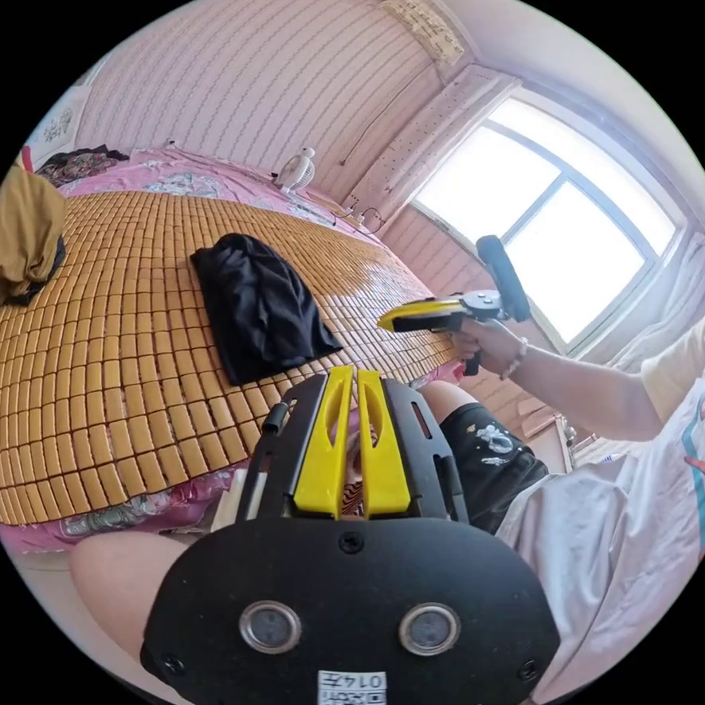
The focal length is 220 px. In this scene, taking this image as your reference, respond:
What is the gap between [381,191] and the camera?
5.345 feet

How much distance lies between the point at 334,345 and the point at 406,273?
891 mm

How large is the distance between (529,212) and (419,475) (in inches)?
76.26

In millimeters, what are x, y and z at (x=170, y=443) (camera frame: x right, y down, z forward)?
(-170, 80, 156)

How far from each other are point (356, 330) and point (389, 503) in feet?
1.35

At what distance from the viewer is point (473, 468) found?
0.879ft

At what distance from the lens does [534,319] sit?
121.4 centimetres

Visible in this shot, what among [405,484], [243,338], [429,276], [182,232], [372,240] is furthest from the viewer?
[429,276]

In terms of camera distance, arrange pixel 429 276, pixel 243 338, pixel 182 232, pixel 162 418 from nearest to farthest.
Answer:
1. pixel 162 418
2. pixel 243 338
3. pixel 182 232
4. pixel 429 276

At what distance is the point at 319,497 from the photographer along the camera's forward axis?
5.9cm

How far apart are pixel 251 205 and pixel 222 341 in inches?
25.65

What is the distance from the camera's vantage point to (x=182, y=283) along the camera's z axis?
28.1cm

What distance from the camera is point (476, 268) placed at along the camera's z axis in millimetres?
1364

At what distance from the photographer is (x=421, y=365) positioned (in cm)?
53.0

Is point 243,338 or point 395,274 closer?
point 243,338

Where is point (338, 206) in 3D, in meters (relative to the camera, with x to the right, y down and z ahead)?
(-0.110, -1.050, 1.431)

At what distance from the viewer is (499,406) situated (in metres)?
1.29

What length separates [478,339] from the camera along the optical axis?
281 millimetres

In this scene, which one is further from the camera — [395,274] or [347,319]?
[395,274]

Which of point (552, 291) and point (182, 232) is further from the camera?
point (552, 291)

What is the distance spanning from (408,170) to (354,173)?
49.9 cm

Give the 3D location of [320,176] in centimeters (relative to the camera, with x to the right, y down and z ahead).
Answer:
(-27.9, -148.6, 155.8)

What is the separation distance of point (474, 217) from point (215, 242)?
5.825 ft
